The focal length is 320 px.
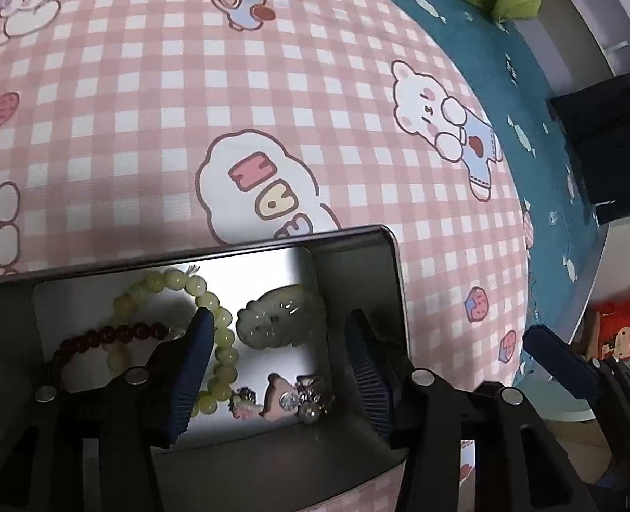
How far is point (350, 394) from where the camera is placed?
0.492 feet

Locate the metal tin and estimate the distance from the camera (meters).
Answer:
(383, 296), 0.113 meters

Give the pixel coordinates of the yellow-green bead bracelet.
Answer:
(220, 316)

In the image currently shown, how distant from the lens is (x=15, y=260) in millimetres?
101

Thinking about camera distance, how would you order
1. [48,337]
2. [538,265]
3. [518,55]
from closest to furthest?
[48,337] < [538,265] < [518,55]

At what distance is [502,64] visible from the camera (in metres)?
0.850

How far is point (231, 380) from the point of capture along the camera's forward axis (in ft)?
0.455

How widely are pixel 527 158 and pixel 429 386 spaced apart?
1026mm

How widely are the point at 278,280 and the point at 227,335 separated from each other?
1.44 inches

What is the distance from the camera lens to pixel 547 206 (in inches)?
32.80

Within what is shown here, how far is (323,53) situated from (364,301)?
0.526 feet

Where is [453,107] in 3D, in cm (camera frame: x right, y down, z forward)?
(12.0, -12.1, 23.1)

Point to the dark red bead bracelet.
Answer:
(107,335)

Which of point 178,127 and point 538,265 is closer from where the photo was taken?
point 178,127

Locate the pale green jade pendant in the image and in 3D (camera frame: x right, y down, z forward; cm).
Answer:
(279, 323), at (-1.7, 3.3, 15.2)

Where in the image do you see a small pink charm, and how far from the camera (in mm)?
(279, 402), 151 mm

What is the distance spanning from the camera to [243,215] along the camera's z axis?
0.495 ft

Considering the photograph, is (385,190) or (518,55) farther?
(518,55)

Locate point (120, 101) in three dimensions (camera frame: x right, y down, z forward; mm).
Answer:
(-98, -78, 126)

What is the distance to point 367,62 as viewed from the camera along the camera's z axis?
0.195 m

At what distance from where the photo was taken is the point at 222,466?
0.116 m

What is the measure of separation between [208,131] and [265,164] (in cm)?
3.4
